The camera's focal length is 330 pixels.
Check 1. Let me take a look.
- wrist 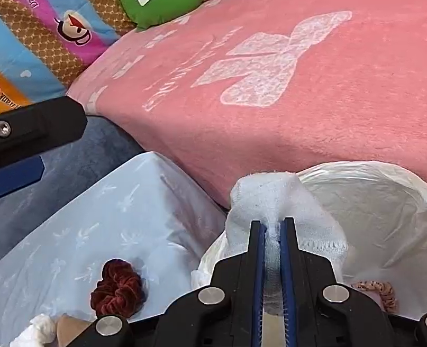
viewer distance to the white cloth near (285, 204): 5.0 in
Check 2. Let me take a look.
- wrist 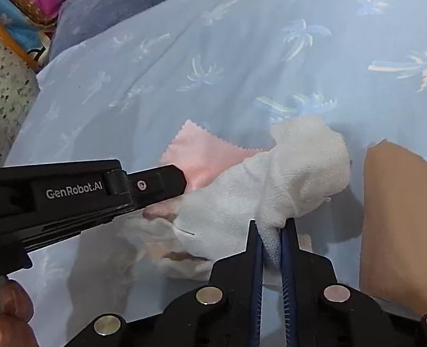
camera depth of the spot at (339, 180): 4.9 in
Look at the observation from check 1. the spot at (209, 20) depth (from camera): 33.9 in
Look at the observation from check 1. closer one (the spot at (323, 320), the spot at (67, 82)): the spot at (323, 320)
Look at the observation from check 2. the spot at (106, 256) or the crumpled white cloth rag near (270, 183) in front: the crumpled white cloth rag near (270, 183)
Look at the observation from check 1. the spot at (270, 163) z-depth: 16.0 in
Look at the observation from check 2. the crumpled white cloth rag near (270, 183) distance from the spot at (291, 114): 3.7 in
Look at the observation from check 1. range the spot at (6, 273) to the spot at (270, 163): 23.2 in
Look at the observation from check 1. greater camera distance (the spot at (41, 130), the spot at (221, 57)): the spot at (221, 57)
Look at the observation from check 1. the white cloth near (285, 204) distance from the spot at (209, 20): 33.9 in
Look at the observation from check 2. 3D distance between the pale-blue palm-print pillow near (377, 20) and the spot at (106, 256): 10.6 in
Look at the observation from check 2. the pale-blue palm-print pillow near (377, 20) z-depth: 8.2 in
